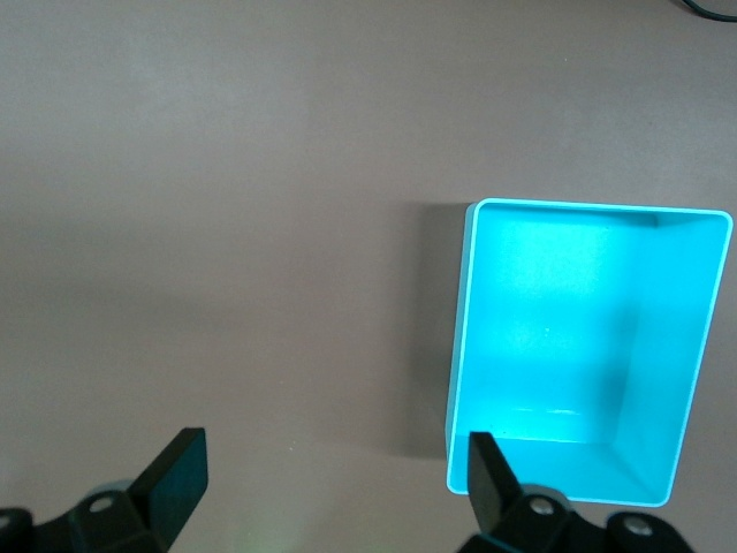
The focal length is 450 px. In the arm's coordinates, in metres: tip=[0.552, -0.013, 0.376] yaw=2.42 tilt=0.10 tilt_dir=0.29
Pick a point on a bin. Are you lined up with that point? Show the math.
Bin: at (458, 346)
Where the gripper would land: (375, 266)
Error right in the picture ≈ 0.091 m
Error up in the picture ≈ -0.077 m
Picture right, in the arm's axes = (cos(yaw), sin(yaw)) = (cos(2.42), sin(2.42)) = (-0.751, 0.661)
Picture up, in the arm's axes = (-sin(yaw), cos(yaw)) = (-0.661, -0.751)
Move = error right · picture right + error up · picture up = 0.091 · (-0.751, 0.661) + (-0.077) · (-0.661, -0.751) = (-0.017, 0.118) m
Target = tip + move = (0.552, -0.013) + (-0.017, 0.118) = (0.535, 0.105) m
Distance to move = √((-0.017)² + 0.118²) = 0.119 m
Lined up (within 0.02 m)? 0.119 ≥ 0.02, so no
